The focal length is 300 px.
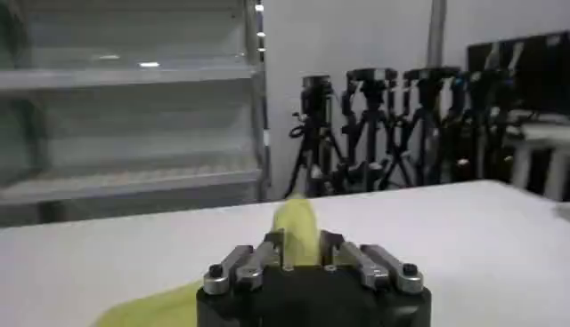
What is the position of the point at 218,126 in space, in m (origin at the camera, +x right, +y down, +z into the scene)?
(-0.308, -0.187, 1.347)

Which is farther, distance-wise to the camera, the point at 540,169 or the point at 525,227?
the point at 540,169

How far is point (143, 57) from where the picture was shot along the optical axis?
4.119ft

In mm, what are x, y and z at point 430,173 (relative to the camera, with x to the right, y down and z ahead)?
(615, 27, 1246)

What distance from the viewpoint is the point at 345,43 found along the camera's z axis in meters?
1.575

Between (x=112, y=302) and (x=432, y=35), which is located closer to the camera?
(x=112, y=302)

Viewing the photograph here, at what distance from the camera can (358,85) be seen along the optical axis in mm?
1245

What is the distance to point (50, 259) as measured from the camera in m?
0.441

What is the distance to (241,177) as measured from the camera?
3.389ft

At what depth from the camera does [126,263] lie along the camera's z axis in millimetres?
424

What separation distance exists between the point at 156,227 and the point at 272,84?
115.2cm

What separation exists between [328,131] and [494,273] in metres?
0.794

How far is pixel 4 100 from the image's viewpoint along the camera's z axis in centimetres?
108.9

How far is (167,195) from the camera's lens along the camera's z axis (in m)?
1.350

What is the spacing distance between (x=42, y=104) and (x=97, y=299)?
1.235m

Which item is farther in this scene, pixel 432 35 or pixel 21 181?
pixel 432 35

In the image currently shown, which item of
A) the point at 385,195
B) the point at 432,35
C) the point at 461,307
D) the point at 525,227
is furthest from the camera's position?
the point at 432,35

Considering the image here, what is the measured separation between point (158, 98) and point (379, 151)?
1050 millimetres

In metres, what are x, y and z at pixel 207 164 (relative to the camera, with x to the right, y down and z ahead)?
(-0.311, -0.010, 1.162)

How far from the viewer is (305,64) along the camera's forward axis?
155.8 centimetres

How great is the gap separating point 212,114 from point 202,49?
11.26 inches

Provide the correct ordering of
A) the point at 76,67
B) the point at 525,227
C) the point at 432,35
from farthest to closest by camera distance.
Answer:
the point at 432,35
the point at 76,67
the point at 525,227

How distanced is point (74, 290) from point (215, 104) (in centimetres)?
104.9
